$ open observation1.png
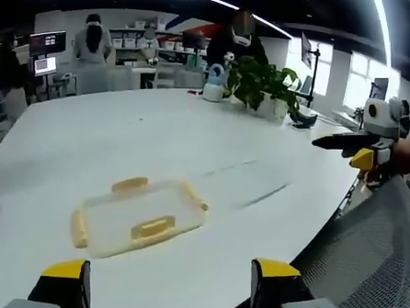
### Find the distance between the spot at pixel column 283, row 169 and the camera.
0.478 m

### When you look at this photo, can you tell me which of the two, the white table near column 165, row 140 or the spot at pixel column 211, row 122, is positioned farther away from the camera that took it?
the spot at pixel column 211, row 122

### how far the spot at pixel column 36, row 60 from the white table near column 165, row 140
3.196 m

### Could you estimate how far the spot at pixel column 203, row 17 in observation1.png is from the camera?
4.826 m

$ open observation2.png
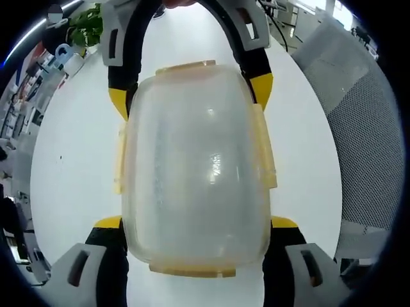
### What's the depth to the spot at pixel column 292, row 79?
0.180 m

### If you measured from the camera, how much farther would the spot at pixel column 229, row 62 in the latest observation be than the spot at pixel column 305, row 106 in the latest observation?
0.040 m

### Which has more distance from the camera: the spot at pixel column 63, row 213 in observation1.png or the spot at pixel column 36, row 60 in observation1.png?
the spot at pixel column 36, row 60 in observation1.png

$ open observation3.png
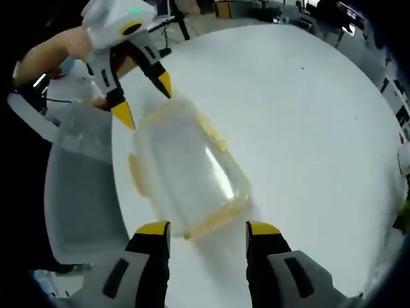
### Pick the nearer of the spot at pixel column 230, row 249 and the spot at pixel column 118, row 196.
the spot at pixel column 230, row 249

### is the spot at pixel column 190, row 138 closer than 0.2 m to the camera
no

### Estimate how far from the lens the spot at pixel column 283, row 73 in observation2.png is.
0.184 m

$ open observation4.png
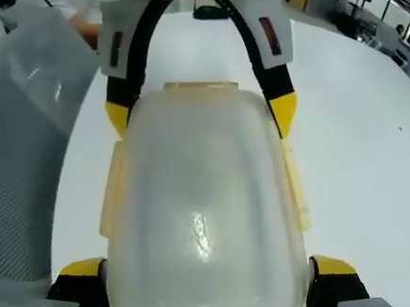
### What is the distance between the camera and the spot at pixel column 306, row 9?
3.076 m

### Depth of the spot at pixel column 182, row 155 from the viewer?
0.119 m

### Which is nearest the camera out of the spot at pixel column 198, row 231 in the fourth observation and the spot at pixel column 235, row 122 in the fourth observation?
the spot at pixel column 198, row 231 in the fourth observation

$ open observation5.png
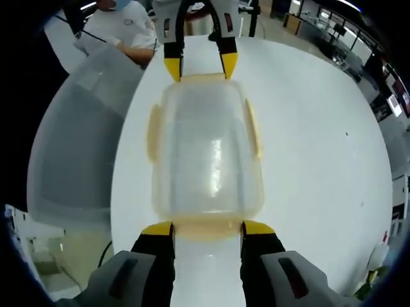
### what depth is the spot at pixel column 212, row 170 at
0.174 m

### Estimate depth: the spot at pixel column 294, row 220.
0.178 m

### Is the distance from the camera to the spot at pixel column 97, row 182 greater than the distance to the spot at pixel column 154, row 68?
no

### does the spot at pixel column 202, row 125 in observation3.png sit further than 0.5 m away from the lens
no

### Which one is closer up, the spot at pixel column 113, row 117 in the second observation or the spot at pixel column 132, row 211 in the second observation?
the spot at pixel column 132, row 211 in the second observation

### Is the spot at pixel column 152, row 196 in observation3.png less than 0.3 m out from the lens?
yes

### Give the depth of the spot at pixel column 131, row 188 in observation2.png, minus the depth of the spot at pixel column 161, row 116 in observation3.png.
-0.199 m

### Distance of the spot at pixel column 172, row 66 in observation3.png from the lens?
0.376 m

